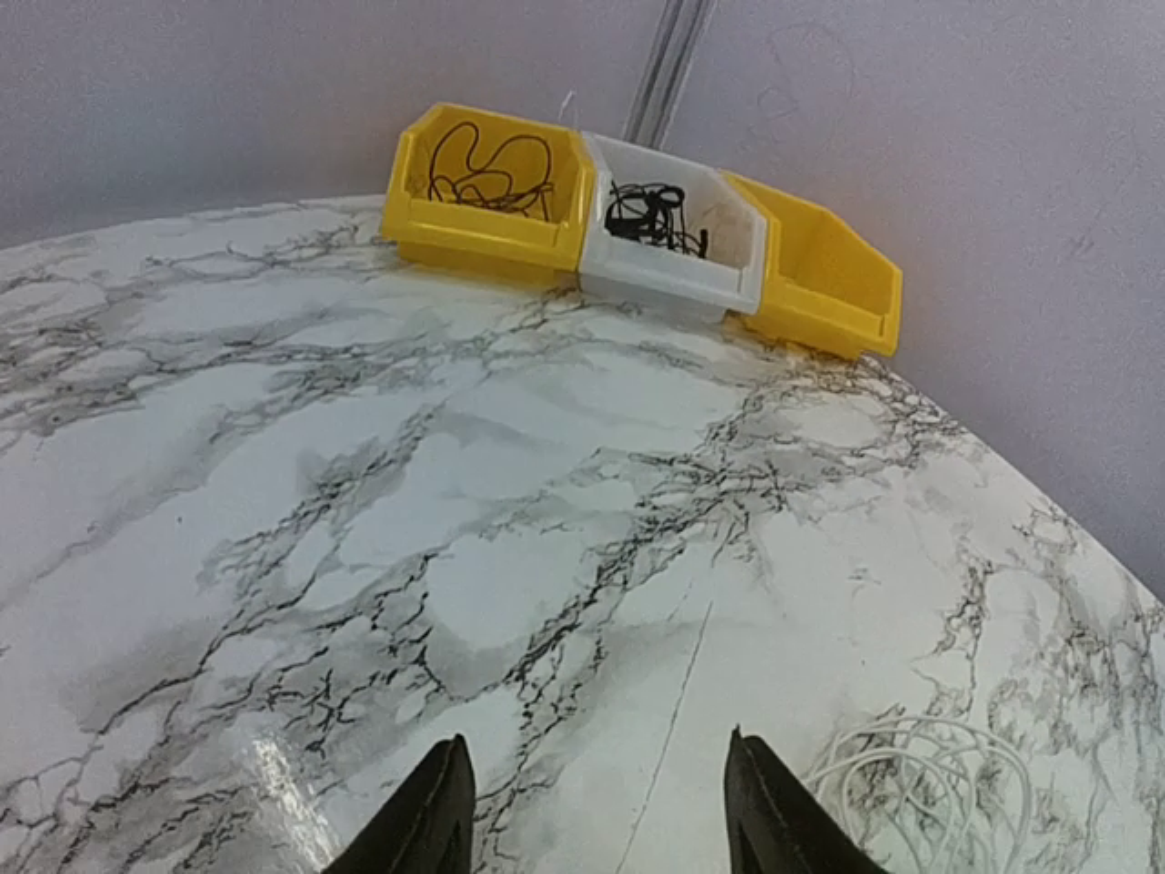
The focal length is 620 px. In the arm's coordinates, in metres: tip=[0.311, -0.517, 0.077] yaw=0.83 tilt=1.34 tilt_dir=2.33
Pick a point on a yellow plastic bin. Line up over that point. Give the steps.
Yellow plastic bin: at (532, 246)
Going straight down, the gripper lands at: (519, 855)
Offset right in the image ≈ -0.030 m (measured in the arm's xy plane; from this camera angle, the point appears right of the landing spot)
Offset up in the image ≈ 0.304 m
Image right, in the arm's axes = (cos(yaw), sin(yaw)) = (cos(0.83), sin(0.83)) = (0.675, 0.738)
Image up, in the arm's axes = (-sin(yaw), cos(yaw)) = (-0.738, 0.675)
Move = offset right * image right + offset up * image up = -0.030 * (0.675, 0.738) + 0.304 * (-0.738, 0.675) = (-0.245, 0.183) m
Goal = tip + move = (0.311, -0.517) + (-0.245, 0.183) = (0.066, -0.334) m
Length of the move = sqrt((-0.245)^2 + 0.183^2) = 0.306 m
Lined up to begin with (within 0.02 m)? 0.306 >= 0.02, so no
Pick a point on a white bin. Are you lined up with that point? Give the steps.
White bin: at (616, 268)
Going straight down, the gripper lands at: (519, 855)
Offset right in the image ≈ 0.022 m
Offset up in the image ≈ 0.308 m
Image right, in the arm's axes = (cos(yaw), sin(yaw)) = (cos(0.83), sin(0.83)) = (0.675, 0.738)
Image up, in the arm's axes = (-sin(yaw), cos(yaw)) = (-0.738, 0.675)
Move = offset right * image right + offset up * image up = 0.022 * (0.675, 0.738) + 0.308 * (-0.738, 0.675) = (-0.212, 0.224) m
Goal = tip + move = (0.311, -0.517) + (-0.212, 0.224) = (0.099, -0.293) m
Length of the move = sqrt((-0.212)^2 + 0.224^2) = 0.308 m
Lined up (within 0.02 m)? 0.308 >= 0.02, so no
